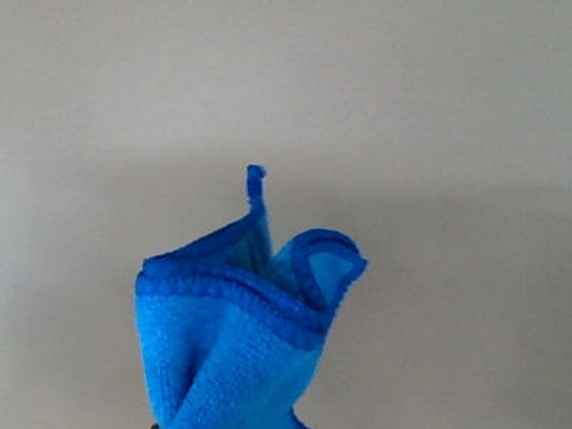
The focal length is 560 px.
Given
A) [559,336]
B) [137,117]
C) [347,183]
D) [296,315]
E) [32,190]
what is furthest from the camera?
[32,190]

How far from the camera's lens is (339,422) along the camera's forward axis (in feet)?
1.587

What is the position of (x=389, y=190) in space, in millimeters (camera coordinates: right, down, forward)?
(78, -17, 442)

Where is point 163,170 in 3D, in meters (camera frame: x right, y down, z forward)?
(-0.123, -0.044, 0.553)

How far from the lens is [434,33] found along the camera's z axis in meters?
0.414

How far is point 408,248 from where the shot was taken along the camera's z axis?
0.439 m

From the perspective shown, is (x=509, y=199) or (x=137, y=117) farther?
(x=137, y=117)

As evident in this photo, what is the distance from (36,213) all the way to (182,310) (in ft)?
1.950

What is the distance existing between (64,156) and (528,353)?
507mm

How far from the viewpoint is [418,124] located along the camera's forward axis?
42.6 cm

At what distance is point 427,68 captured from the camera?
0.419 metres

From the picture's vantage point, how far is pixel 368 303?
460mm

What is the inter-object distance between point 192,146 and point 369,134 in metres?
0.176

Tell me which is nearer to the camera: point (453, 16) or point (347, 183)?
point (453, 16)

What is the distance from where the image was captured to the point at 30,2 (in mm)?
624

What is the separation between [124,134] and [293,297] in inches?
18.64

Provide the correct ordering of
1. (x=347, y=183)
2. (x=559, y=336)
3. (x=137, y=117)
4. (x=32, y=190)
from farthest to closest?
(x=32, y=190) > (x=137, y=117) > (x=347, y=183) > (x=559, y=336)

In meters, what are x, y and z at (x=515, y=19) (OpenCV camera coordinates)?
(0.147, -0.126, 0.388)

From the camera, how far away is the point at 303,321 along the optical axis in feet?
0.463

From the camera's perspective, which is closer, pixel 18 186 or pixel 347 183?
pixel 347 183

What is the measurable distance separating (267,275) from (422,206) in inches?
11.63

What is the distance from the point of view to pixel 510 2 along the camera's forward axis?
0.389 m

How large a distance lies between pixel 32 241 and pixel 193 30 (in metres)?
0.347
